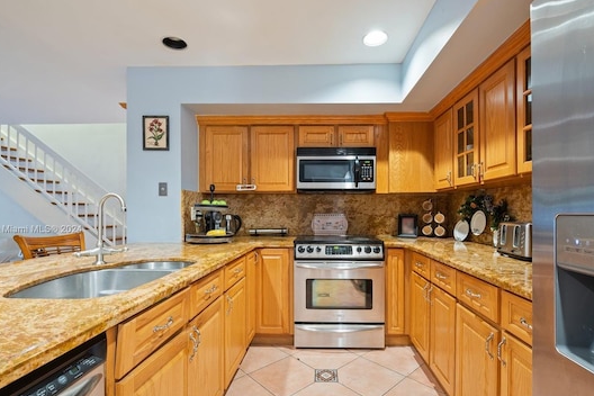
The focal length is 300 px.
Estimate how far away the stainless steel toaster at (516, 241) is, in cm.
160.2
